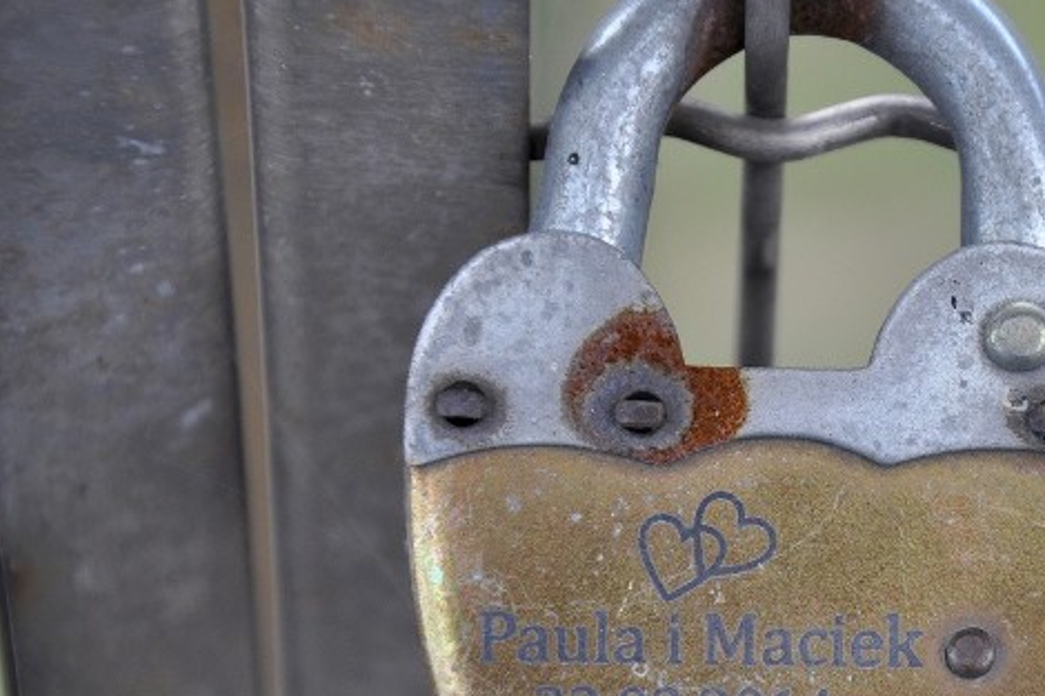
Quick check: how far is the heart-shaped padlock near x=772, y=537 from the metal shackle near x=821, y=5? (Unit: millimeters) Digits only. 51
